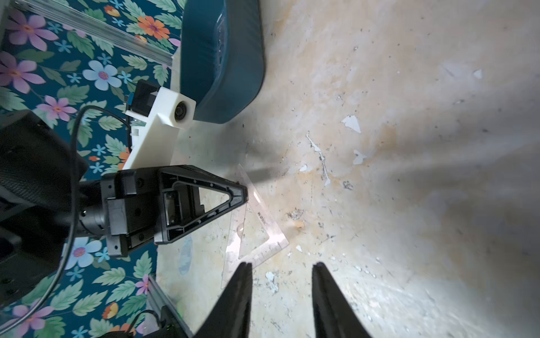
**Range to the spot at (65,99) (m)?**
around 0.557 m

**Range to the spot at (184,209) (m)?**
around 0.164 m

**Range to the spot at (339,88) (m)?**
around 0.177 m

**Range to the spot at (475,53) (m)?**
around 0.113 m

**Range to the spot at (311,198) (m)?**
around 0.190 m

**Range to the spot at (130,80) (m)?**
around 0.671 m

